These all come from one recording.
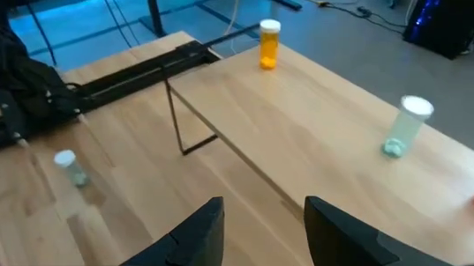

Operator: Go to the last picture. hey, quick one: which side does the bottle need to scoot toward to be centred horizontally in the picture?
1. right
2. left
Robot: 2
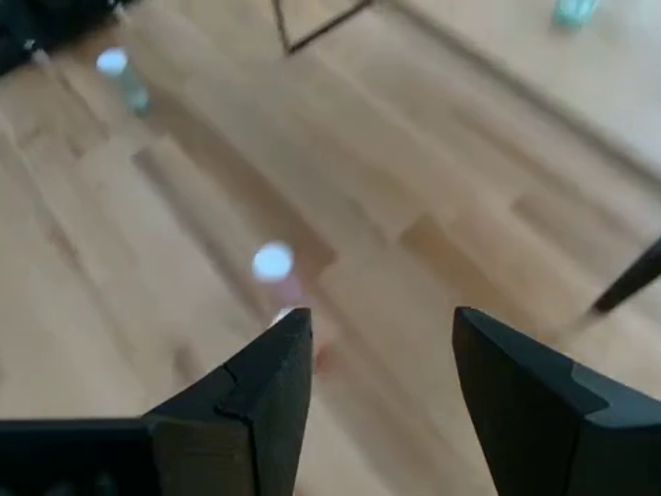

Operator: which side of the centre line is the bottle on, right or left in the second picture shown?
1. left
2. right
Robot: 1
